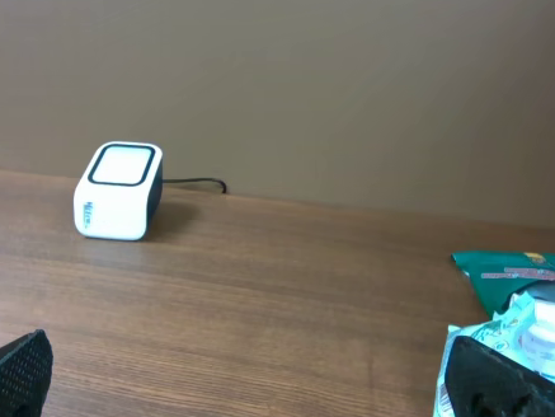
Operator: What is the distance between the camera and the spot at pixel [127, 229]? I need it in inches. Roughly is fine. Write numbers in words.
Robot: nineteen inches
Operator: Say which is nearer to the lens: the spot at pixel [222, 305] or the spot at pixel [464, 271].
Robot: the spot at pixel [222, 305]
Operator: Could you estimate how far the spot at pixel [423, 26] is from the camera? I need it in inches. Roughly is fine. Write numbers in words.
Robot: twenty-one inches
Operator: distance from camera to the spot at pixel [258, 379]? I need it in inches. Roughly is fine. Write numbers in words.
Robot: thirteen inches
Operator: What distance is the spot at pixel [487, 85] from the camera at? I need it in inches. Roughly is fine. Write numbers in words.
Robot: twenty-two inches
